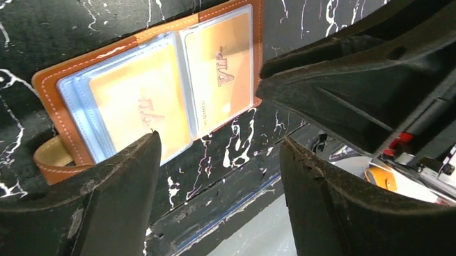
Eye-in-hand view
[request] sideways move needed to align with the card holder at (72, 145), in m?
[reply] 0.084 metres left.
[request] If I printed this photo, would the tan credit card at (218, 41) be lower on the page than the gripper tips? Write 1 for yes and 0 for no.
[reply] 0.
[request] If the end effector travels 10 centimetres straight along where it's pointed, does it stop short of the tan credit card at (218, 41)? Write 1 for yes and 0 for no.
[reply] 0
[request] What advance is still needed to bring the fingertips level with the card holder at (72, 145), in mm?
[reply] That'd be 8 millimetres.
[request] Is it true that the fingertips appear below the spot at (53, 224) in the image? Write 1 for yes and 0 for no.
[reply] 0.
